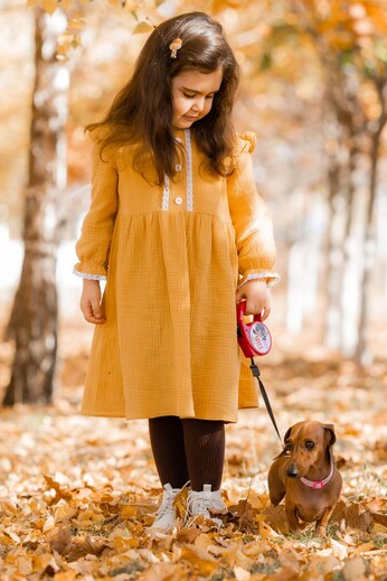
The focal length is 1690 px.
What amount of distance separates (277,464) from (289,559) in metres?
1.12

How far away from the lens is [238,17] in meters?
24.1

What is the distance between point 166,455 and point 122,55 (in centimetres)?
1761

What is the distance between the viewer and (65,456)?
1036 centimetres

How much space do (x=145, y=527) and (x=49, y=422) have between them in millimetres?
5951

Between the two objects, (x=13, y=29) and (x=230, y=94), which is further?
(x=13, y=29)

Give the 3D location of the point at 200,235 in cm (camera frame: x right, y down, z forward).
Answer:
(3, -21, 654)

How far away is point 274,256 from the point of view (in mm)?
6825

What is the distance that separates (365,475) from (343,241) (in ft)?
41.3

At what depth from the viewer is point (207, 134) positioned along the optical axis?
6.79m

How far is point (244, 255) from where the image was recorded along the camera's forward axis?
679cm

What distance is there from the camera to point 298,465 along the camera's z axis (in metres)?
6.08

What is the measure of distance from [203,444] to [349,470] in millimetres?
2367

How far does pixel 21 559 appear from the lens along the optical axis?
5.73 meters

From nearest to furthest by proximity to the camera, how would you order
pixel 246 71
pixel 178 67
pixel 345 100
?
pixel 178 67 → pixel 345 100 → pixel 246 71

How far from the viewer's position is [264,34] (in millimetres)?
22418

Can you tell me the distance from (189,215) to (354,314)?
15.5 m

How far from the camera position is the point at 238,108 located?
106ft

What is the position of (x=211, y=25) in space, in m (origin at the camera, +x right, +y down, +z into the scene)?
(0.07, -1.05, 6.70)

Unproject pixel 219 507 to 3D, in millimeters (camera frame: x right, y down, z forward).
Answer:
(104, 861, 6712)

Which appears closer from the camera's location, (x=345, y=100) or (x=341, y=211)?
(x=345, y=100)

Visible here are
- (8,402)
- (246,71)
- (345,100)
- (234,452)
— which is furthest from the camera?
(246,71)

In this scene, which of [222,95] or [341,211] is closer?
[222,95]
